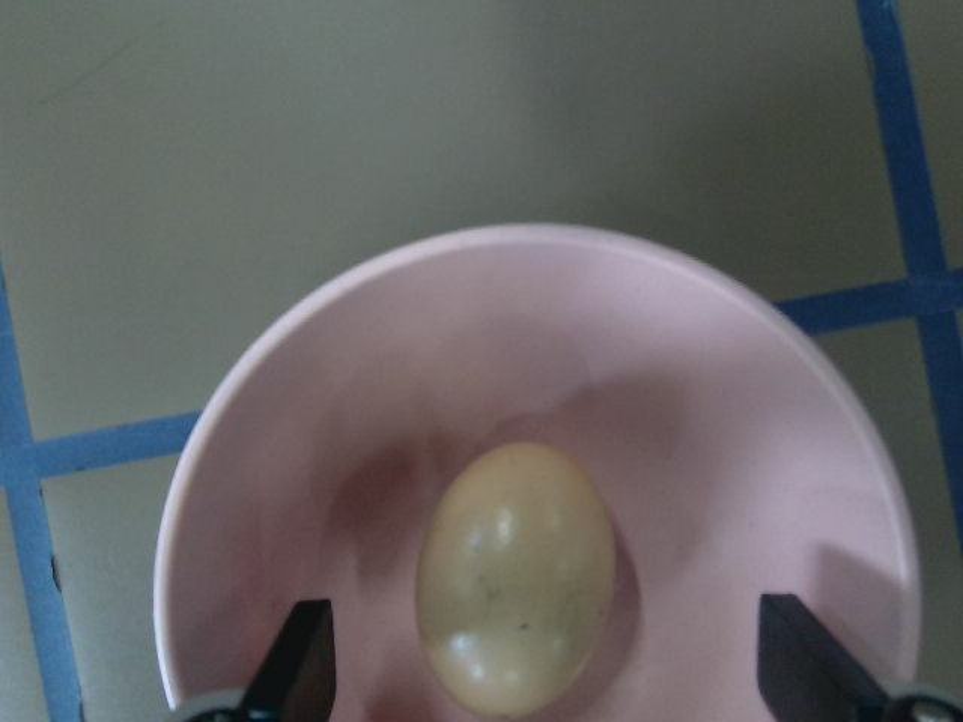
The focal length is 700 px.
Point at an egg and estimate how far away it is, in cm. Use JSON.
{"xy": [516, 563], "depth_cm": 14.6}
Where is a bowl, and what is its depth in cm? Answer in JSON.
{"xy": [738, 462], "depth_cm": 14.9}
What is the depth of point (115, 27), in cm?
18.0
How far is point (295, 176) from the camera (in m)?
0.180
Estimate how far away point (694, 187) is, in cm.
17.6
